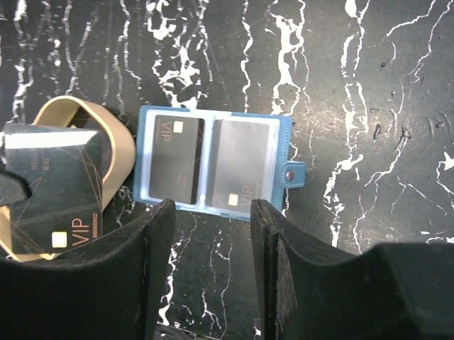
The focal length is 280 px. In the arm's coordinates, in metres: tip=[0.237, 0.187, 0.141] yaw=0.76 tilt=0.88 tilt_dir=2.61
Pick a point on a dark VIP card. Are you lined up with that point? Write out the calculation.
Dark VIP card: at (179, 134)
Going straight down, the gripper lands at: (254, 185)
Offset right in the picture ≈ -0.075 m
Offset up in the picture ≈ 0.048 m
Picture right, in the arm's axes = (cos(yaw), sin(yaw)) = (cos(0.76), sin(0.76)) = (0.725, 0.689)
Picture up, in the arm's axes = (-sin(yaw), cos(yaw)) = (-0.689, 0.725)
Move = offset right × picture right + offset up × picture up = -0.075 × (0.725, 0.689) + 0.048 × (-0.689, 0.725) = (-0.087, -0.017) m
Goal = tip + move = (0.237, 0.187) + (-0.087, -0.017) = (0.150, 0.170) m
Distance to move = √((-0.087)² + (-0.017)²) = 0.089 m
Lined up (within 0.02 m)? 0.089 ≥ 0.02, so no
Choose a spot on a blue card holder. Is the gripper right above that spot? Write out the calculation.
Blue card holder: at (281, 173)
Going straight down, the gripper lands at: (254, 185)
Offset right in the picture ≈ 0.024 m
Offset up in the picture ≈ 0.011 m
Picture right, in the arm's axes = (cos(yaw), sin(yaw)) = (cos(0.76), sin(0.76)) = (0.725, 0.689)
Picture up, in the arm's axes = (-sin(yaw), cos(yaw)) = (-0.689, 0.725)
Move = offset right × picture right + offset up × picture up = 0.024 × (0.725, 0.689) + 0.011 × (-0.689, 0.725) = (0.010, 0.025) m
Goal = tip + move = (0.237, 0.187) + (0.010, 0.025) = (0.247, 0.212) m
Distance to move = √(0.010² + 0.025²) = 0.027 m
Lined up (within 0.02 m)? 0.027 ≥ 0.02, so no
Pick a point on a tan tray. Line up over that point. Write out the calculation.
Tan tray: at (57, 112)
Going straight down, the gripper lands at: (254, 185)
Offset right in the picture ≈ -0.206 m
Offset up in the picture ≈ 0.072 m
Picture right, in the arm's axes = (cos(yaw), sin(yaw)) = (cos(0.76), sin(0.76)) = (0.725, 0.689)
Picture up, in the arm's axes = (-sin(yaw), cos(yaw)) = (-0.689, 0.725)
Move = offset right × picture right + offset up × picture up = -0.206 × (0.725, 0.689) + 0.072 × (-0.689, 0.725) = (-0.199, -0.090) m
Goal = tip + move = (0.237, 0.187) + (-0.199, -0.090) = (0.038, 0.097) m
Distance to move = √((-0.199)² + (-0.090)²) = 0.218 m
Lined up before the move (within 0.02 m)? 0.218 ≥ 0.02, so no
